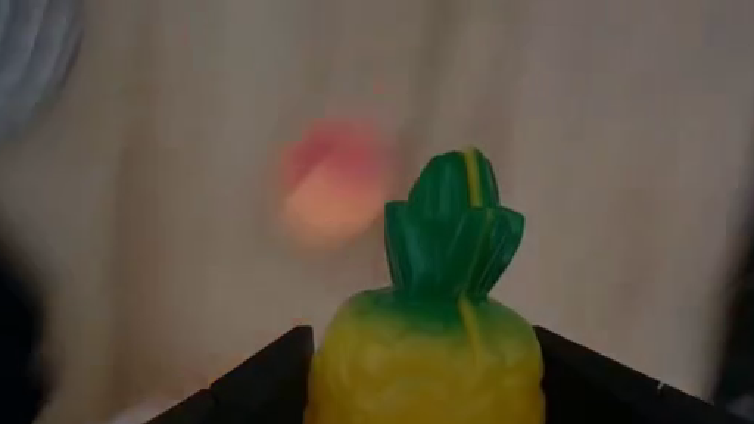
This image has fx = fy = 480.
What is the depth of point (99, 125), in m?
0.213
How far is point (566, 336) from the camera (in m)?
0.268
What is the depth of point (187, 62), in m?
0.215
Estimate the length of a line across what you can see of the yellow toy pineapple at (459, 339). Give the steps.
True size ≈ 3.9 cm
Endpoints: (326, 339), (536, 339)
Size in the image = 536 - 326 = 210 px
